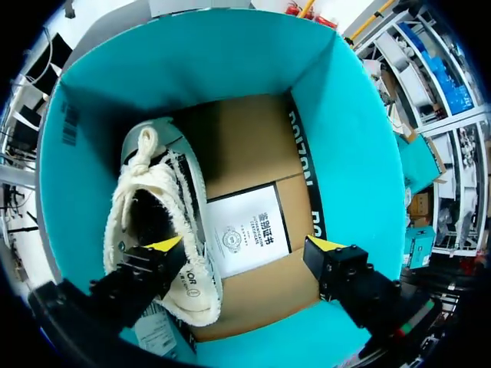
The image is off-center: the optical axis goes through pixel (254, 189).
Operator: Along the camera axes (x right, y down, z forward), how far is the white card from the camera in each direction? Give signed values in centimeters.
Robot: (0.0, 6.5, 21.9)
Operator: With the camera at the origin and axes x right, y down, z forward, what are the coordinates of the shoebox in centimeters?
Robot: (10.8, -3.5, 16.7)
